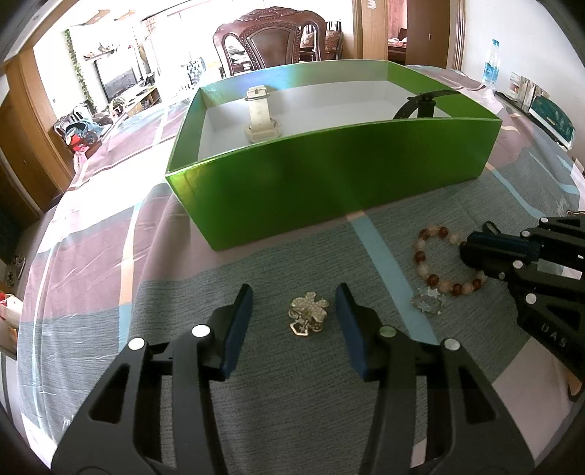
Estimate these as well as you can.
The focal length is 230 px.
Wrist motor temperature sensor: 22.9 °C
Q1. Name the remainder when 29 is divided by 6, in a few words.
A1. A remainder of 5

Q2. Which sits in front relative to the camera, the black watch seen at (x=421, y=104) or the silver flower brooch seen at (x=309, y=316)?
A2. the silver flower brooch

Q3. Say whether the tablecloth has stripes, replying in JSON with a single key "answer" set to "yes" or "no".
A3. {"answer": "yes"}

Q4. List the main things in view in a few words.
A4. Green box, watches, beaded bracelet, flower-shaped jewellery, grippers, striped cloth, wooden chair, bottle

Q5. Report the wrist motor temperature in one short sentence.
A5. The wrist motor temperature is 22.9 °C.

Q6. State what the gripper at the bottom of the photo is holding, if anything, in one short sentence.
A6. The gripper's fingers are open and it isn't holding anything.

Q7. Which of point (x=294, y=394) and the wooden chair seen at (x=271, y=44) is at the greater distance from the camera?
A7. the wooden chair seen at (x=271, y=44)

